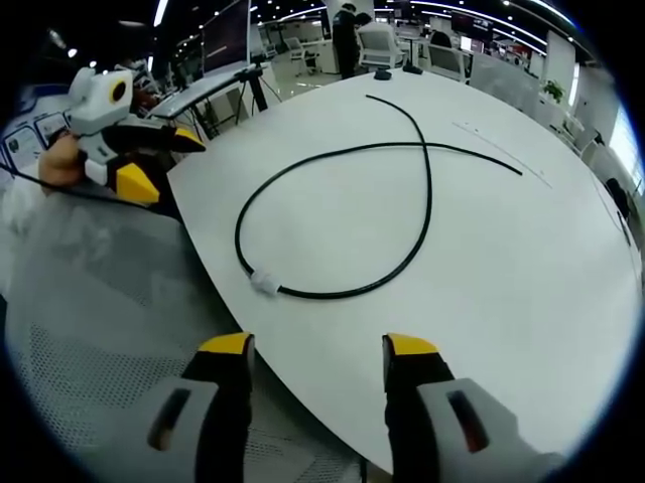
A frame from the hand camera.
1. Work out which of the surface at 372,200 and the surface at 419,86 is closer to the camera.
surface at 372,200
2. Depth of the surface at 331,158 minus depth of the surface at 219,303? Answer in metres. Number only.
0.085
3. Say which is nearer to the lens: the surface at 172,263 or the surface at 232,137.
surface at 172,263
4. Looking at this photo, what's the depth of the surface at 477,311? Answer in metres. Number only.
0.173
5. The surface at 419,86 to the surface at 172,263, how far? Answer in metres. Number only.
0.864
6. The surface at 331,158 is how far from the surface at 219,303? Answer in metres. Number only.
0.280
